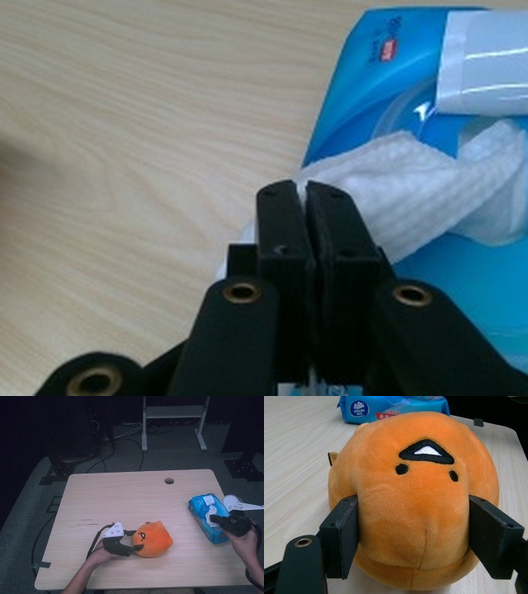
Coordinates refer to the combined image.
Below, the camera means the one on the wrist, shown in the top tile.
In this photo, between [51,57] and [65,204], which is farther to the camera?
[51,57]

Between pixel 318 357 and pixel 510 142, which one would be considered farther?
pixel 510 142

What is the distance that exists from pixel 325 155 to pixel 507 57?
0.220 feet

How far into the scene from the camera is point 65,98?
0.29 meters

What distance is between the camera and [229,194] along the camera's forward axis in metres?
0.23

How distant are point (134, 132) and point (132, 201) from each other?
52 mm

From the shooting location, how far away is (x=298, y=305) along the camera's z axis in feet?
0.26

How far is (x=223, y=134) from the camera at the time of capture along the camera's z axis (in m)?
0.26

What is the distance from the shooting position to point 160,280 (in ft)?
0.69

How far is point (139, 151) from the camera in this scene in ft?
0.85

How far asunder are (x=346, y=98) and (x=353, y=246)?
0.11 metres

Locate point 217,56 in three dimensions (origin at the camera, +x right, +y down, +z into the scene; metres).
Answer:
(-0.031, -0.094, 0.301)

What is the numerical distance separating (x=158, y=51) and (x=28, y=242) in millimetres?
155

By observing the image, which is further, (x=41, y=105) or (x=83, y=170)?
(x=41, y=105)

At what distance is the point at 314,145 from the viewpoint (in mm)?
175

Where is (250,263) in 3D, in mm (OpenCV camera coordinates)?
(-2, 12, 86)

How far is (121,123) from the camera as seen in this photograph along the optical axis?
0.898 ft
